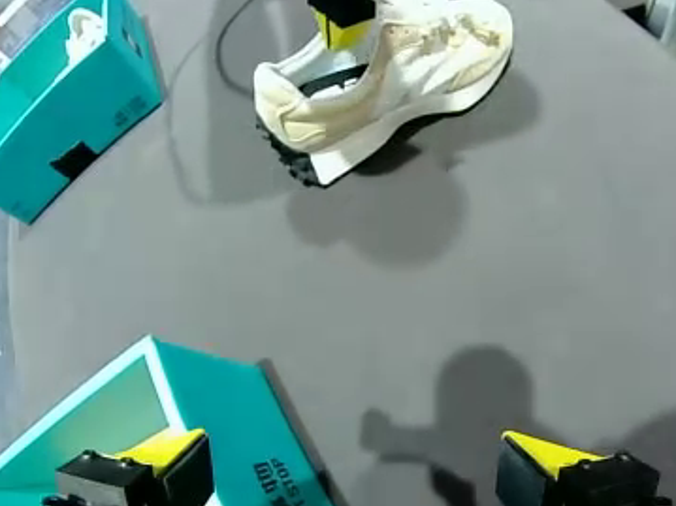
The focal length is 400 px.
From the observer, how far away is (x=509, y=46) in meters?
0.348

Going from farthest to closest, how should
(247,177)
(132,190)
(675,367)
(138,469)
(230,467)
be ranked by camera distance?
(132,190), (247,177), (675,367), (230,467), (138,469)

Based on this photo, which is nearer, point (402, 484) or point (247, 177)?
point (402, 484)

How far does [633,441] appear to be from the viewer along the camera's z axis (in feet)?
0.723

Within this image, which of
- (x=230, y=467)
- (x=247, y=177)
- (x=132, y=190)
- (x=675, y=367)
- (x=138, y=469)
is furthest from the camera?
(x=132, y=190)

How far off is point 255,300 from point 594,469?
1.018ft

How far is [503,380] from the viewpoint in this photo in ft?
0.883

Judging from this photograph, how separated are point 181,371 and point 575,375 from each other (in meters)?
0.275

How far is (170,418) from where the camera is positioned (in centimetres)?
17.4

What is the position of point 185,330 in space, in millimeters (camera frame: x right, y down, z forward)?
(-145, 70, 354)

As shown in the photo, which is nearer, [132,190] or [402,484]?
[402,484]

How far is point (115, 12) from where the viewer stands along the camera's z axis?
18.03 inches

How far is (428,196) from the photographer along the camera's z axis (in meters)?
0.341

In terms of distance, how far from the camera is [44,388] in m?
0.381

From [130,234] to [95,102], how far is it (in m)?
0.197

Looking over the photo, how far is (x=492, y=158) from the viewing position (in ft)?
1.112

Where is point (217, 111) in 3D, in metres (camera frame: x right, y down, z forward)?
(-0.149, -0.175, 0.454)

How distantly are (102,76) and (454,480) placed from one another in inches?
22.65

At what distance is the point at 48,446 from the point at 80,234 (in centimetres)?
31.5

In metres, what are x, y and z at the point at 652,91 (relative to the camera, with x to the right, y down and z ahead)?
(0.350, -0.201, 0.324)

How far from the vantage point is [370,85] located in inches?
11.77

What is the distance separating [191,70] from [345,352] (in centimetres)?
45.7

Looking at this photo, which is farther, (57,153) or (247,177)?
(57,153)
